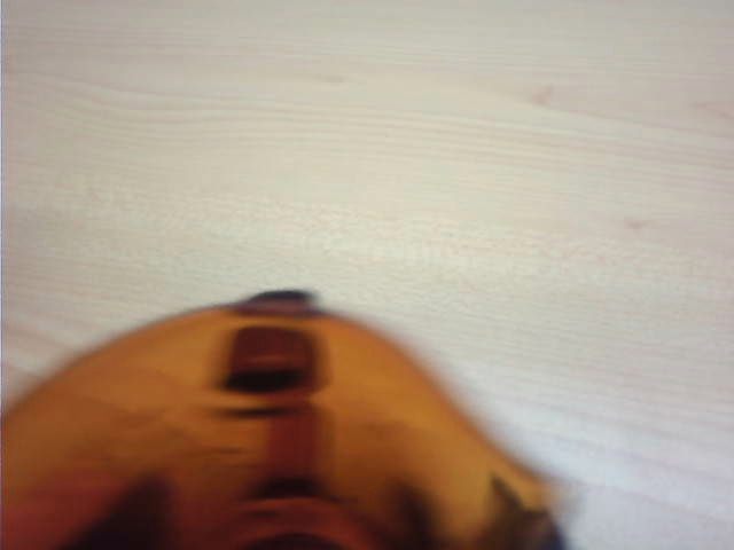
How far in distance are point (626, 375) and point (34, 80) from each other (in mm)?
276

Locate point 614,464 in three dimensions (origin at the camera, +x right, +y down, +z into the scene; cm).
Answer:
(5.4, 4.3, 11.7)

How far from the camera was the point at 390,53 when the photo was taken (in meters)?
0.26

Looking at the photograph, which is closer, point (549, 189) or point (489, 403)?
point (489, 403)

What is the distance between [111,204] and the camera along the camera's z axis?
0.598 ft

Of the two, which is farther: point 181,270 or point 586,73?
point 586,73

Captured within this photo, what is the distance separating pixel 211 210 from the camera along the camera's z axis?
0.18 m

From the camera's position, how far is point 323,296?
0.15 meters

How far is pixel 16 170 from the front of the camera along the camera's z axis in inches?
7.76

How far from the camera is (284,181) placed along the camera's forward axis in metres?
0.19

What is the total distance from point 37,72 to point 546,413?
0.27m

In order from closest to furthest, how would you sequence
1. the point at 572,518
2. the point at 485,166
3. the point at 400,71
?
the point at 572,518 < the point at 485,166 < the point at 400,71

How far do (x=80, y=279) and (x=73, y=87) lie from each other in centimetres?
13.0

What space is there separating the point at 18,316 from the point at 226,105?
0.12 metres

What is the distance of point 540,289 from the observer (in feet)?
0.50

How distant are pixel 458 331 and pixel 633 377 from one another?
4.5 cm

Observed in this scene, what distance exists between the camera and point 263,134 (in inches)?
8.33

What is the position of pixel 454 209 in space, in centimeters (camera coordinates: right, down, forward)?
(2.8, -2.2, 17.8)

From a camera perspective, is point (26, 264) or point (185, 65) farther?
point (185, 65)

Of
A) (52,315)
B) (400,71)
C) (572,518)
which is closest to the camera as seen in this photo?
(572,518)

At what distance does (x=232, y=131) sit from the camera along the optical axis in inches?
8.40

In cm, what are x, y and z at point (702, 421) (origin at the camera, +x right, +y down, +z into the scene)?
(7.8, 3.5, 12.4)

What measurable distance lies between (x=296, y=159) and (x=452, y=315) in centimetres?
9.2
